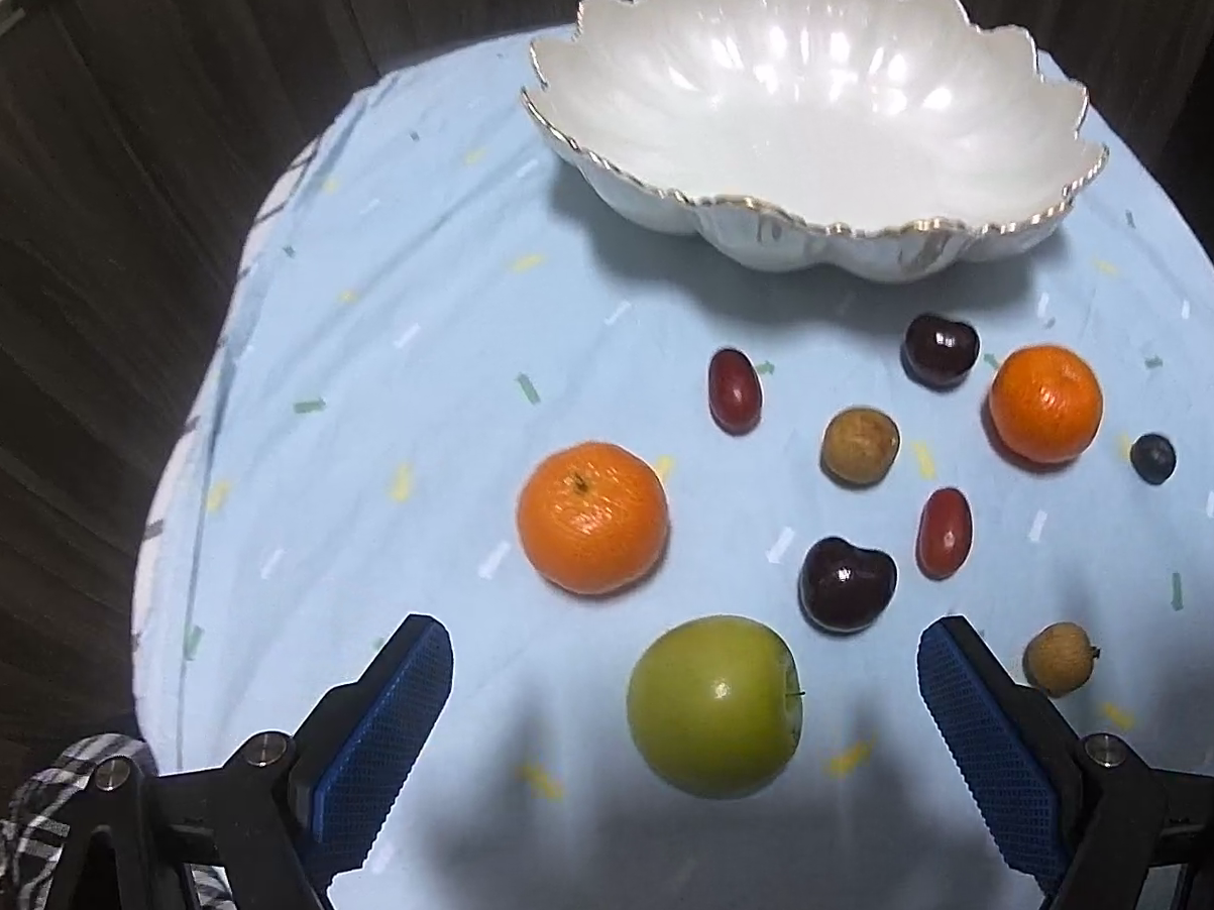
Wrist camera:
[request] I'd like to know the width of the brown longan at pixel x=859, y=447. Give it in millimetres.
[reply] 26 mm
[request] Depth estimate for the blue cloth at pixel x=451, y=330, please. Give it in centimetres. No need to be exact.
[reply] 25 cm
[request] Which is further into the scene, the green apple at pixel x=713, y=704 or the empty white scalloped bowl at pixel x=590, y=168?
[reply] the empty white scalloped bowl
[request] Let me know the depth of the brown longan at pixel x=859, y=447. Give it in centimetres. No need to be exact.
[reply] 20 cm
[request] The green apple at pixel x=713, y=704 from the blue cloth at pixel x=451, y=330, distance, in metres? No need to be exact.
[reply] 0.19 m
